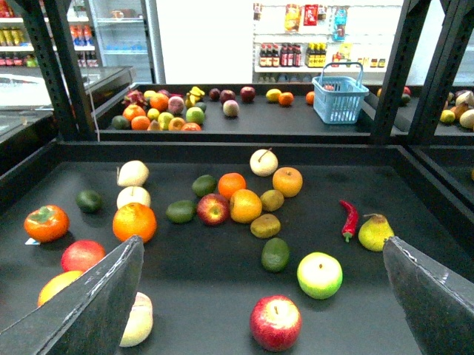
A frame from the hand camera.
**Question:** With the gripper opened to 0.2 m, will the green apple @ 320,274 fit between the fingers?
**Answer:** yep

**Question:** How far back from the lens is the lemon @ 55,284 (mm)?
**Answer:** 484 mm

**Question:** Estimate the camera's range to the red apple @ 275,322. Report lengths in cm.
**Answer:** 44.6 cm

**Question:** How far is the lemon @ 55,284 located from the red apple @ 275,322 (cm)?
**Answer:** 36.4 cm

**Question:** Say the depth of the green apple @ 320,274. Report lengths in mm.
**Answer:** 532 mm

